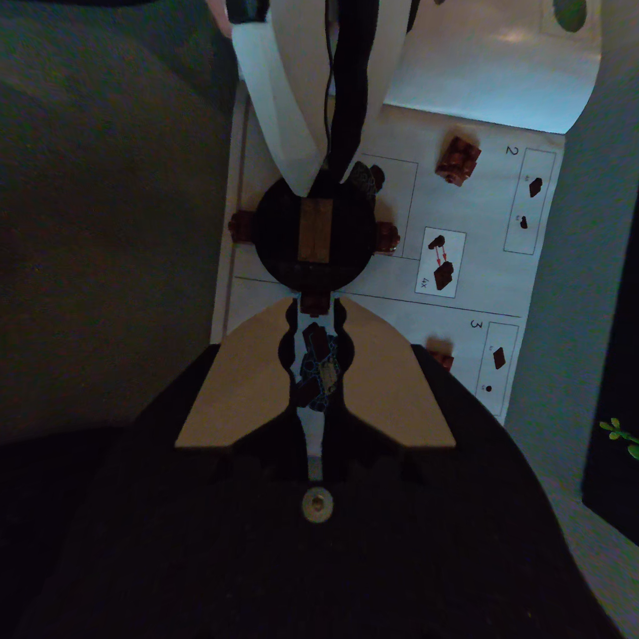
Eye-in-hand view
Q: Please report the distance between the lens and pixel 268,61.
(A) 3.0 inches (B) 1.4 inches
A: A
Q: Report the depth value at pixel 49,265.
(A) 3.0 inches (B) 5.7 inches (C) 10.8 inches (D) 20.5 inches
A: B
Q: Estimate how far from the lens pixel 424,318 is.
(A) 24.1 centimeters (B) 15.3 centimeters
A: B
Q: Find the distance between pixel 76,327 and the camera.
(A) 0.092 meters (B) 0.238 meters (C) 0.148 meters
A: C
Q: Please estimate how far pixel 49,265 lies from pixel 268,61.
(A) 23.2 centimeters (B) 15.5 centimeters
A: B
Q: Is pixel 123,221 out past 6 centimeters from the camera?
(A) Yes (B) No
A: A
